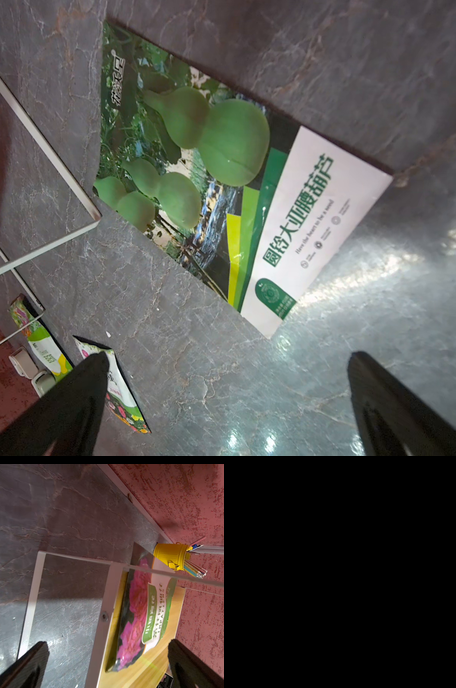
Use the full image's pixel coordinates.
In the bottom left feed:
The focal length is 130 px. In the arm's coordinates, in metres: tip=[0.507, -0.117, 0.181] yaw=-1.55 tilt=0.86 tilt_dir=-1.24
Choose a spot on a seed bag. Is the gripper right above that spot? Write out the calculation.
Seed bag: at (141, 607)
Where the gripper would land: (107, 646)
Gap right in the image ≈ 0.037 m
Gap up in the image ≈ 0.018 m
Image right, in the arm's axes = (cos(yaw), sin(yaw)) = (cos(-1.55), sin(-1.55)) = (0.021, -1.000)
Image up, in the arm's axes = (-sin(yaw), cos(yaw)) = (1.000, 0.021)
Move = gap right × image right + gap up × image up = 0.037 × (0.021, -1.000) + 0.018 × (1.000, 0.021) = (0.019, -0.037) m
Target = tip + move = (0.507, -0.117) + (0.019, -0.037) = (0.526, -0.154) m
Length of the move = √(0.019² + (-0.037)²) = 0.042 m
Lined up (within 0.02 m)? 0.042 ≥ 0.02, so no
